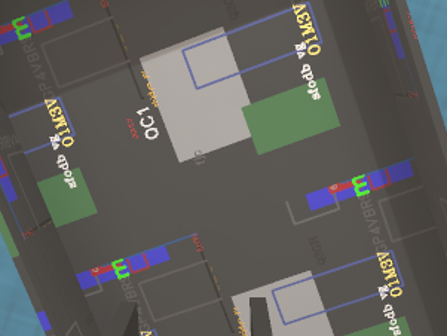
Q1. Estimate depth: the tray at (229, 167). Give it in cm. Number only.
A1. 23.4

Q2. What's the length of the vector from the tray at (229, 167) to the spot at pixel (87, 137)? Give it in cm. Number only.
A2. 7.4

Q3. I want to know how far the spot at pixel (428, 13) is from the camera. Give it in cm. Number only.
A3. 22.0

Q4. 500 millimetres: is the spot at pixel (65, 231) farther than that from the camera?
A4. Nope.

